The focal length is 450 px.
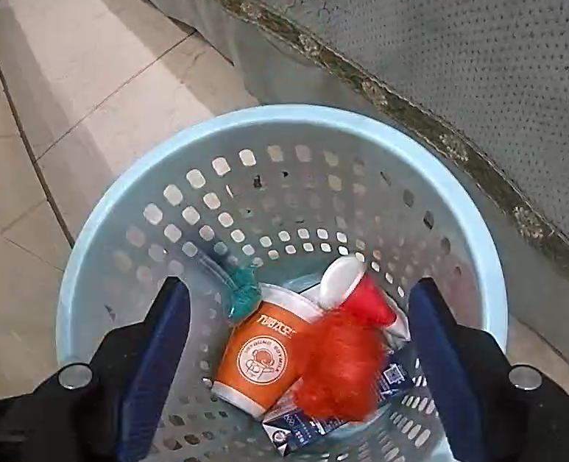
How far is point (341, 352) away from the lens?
349 mm

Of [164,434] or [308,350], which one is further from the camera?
[308,350]

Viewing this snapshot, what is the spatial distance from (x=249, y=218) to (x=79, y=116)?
0.487 meters

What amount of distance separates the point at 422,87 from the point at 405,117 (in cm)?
5.0

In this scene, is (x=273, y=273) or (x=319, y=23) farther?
(x=273, y=273)

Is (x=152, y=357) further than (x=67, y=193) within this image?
No

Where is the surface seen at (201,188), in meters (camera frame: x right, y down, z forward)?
(-0.064, -0.032, 0.343)

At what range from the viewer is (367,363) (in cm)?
34.5

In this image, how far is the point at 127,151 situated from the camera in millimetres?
656

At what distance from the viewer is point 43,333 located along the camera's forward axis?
30.7 centimetres

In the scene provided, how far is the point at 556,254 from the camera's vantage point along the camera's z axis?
292 mm

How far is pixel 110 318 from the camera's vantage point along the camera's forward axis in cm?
31.3

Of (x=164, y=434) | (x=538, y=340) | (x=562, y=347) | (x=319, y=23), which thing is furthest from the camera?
(x=538, y=340)

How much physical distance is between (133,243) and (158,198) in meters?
0.038

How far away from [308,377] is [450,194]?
201mm

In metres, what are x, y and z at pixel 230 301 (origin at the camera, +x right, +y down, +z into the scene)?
(-0.053, 0.069, 0.438)

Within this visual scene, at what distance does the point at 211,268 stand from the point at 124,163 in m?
0.321

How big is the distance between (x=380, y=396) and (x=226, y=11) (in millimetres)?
419

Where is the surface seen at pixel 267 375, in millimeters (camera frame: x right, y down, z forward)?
(-15, 127, 385)

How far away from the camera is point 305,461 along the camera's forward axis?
0.354 m

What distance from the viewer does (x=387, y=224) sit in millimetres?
340

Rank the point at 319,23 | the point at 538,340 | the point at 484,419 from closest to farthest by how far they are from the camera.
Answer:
1. the point at 484,419
2. the point at 319,23
3. the point at 538,340

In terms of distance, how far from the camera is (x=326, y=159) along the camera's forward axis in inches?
12.51
